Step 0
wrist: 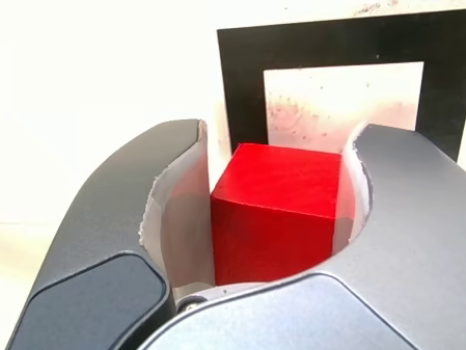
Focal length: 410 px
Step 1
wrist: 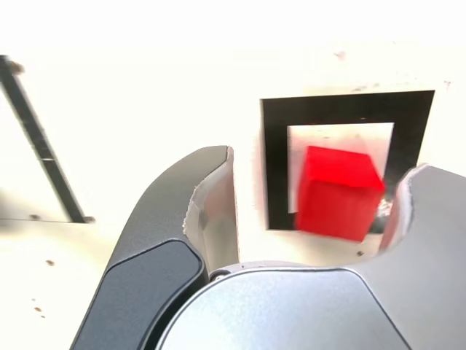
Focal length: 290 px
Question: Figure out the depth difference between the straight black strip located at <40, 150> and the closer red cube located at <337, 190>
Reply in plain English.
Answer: The camera's distance to the straight black strip located at <40, 150> is greater than its distance to the red cube located at <337, 190> by 76 mm.

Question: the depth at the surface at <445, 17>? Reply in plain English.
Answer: The camera sees the surface at <445, 17> at a depth of 140 mm.

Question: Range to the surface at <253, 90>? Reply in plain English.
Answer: The surface at <253, 90> is at a depth of 176 mm.

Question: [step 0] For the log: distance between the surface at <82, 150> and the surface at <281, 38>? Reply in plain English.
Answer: The real-world distance between the surface at <82, 150> and the surface at <281, 38> is approximately 118 mm.

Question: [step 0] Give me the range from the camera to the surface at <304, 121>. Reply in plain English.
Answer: The distance from the camera to the surface at <304, 121> is 180 mm.

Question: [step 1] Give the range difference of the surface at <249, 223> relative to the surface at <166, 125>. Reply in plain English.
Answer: The extra depth of the surface at <249, 223> over the surface at <166, 125> is 32 mm.

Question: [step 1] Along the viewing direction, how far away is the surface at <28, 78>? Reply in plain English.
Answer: The surface at <28, 78> lies at roughly 201 mm from the camera.

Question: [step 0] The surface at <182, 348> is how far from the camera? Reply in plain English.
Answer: The depth of the surface at <182, 348> is 55 mm.

